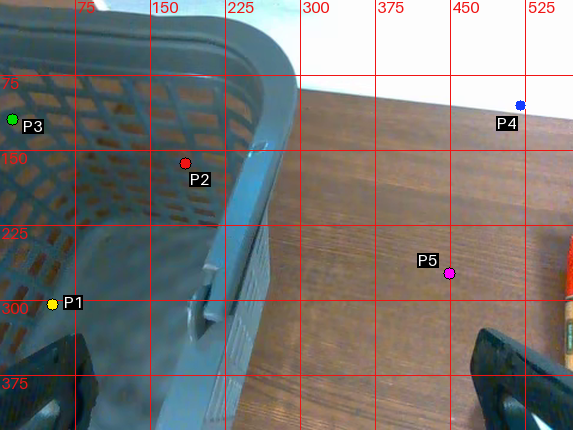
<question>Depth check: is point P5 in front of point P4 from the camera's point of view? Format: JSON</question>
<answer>{"answer": true}</answer>
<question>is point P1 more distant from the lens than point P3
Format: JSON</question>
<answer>{"answer": true}</answer>
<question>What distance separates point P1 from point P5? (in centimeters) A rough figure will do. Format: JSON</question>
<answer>{"answer_cm": 43}</answer>
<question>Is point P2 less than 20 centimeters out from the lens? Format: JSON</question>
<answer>{"answer": false}</answer>
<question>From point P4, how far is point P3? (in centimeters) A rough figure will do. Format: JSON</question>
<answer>{"answer_cm": 59}</answer>
